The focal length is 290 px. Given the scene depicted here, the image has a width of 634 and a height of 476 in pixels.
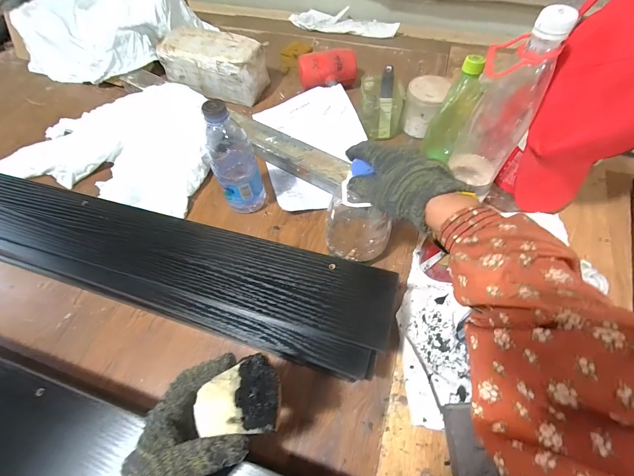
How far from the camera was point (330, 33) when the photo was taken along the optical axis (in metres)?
0.810

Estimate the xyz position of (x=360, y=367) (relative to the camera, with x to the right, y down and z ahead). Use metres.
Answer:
(0.048, 0.143, 0.323)

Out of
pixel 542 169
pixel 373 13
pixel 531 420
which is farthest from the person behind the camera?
pixel 373 13

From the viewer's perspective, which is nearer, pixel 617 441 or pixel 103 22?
pixel 617 441

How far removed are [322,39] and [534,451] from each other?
918 mm

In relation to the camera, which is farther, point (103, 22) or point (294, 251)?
point (103, 22)

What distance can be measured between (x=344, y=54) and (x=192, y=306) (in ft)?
1.932

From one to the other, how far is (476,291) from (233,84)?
617 millimetres

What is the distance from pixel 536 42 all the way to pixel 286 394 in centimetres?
48.1

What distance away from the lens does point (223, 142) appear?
1.311ft

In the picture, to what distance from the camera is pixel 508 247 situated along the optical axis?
0.223 meters

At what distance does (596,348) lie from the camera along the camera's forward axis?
0.164m

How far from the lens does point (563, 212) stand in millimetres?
503

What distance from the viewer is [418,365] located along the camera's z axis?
36.7cm

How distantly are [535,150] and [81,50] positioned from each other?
0.844 meters

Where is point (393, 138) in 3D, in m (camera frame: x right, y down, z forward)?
(0.158, -0.206, 0.607)

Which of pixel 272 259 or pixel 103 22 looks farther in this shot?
pixel 103 22

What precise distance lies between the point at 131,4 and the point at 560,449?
0.951 metres

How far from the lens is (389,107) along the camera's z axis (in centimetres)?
57.5

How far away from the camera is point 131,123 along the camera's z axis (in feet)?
1.849

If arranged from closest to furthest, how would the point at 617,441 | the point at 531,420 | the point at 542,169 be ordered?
1. the point at 617,441
2. the point at 531,420
3. the point at 542,169

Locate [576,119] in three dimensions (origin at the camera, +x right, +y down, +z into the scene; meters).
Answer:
(0.289, -0.132, 0.326)

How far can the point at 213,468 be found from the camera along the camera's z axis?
0.236 meters
